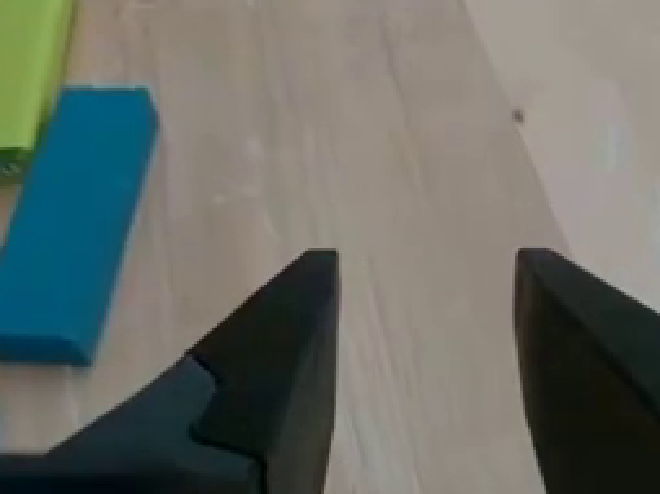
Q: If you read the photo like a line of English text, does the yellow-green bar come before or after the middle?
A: before
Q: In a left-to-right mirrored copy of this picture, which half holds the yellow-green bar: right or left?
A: right
